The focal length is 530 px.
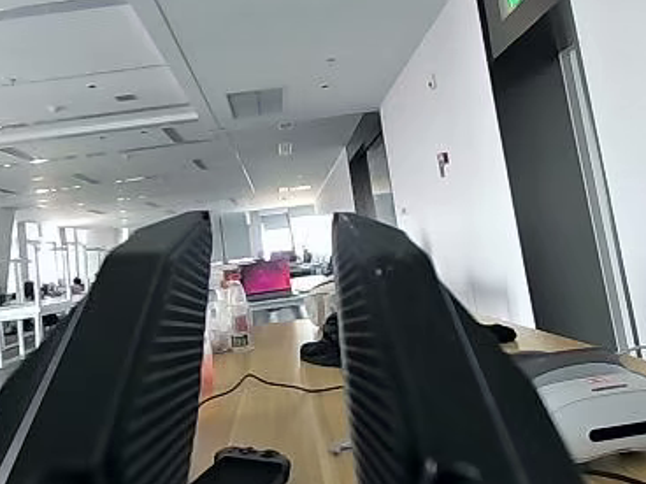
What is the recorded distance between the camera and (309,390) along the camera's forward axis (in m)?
1.035

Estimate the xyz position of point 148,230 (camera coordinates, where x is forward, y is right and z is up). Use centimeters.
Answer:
(7.8, -2.6, 0.2)

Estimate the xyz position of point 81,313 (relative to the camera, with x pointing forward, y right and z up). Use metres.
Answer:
(0.063, -0.029, -0.009)

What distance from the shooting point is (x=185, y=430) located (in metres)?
0.070

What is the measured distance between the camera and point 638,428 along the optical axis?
59.9cm

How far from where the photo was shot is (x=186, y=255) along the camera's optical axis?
7.4 cm

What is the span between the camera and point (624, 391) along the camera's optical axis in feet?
1.976

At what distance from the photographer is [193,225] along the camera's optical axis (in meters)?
0.080

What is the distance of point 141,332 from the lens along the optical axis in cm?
6.2

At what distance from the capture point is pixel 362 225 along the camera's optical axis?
0.081 m

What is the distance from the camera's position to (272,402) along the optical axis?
3.241 feet

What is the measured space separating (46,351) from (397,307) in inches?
1.63

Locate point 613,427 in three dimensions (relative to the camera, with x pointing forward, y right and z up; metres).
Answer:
(0.596, 0.302, -0.192)
